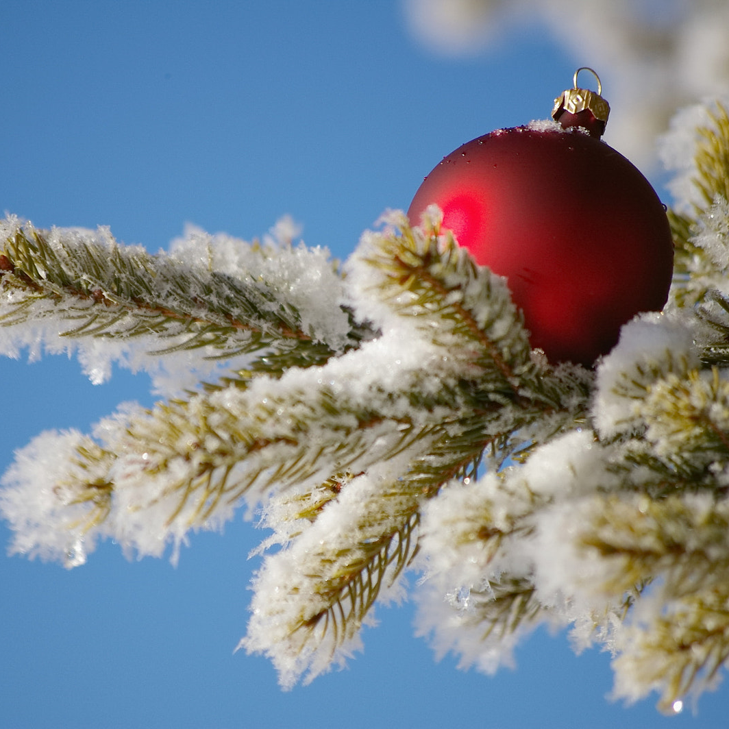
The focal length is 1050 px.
1. Find the distance between the gold ornament cap seen at (582, 107) and the spruce branch seen at (85, 288). Answer in cm.
My estimate is 13.3 cm.
2. please estimate depth for the gold ornament cap seen at (582, 107)
Answer in cm.
Around 26.4 cm.
3. In this image, is the glossy red ornament seen at (558, 227) over 40 cm away from the camera?
no
4. Give the 3D distance separating the glossy red ornament seen at (558, 227) and the spot at pixel (65, 299). Answer in cm.
Estimated: 10.6 cm.
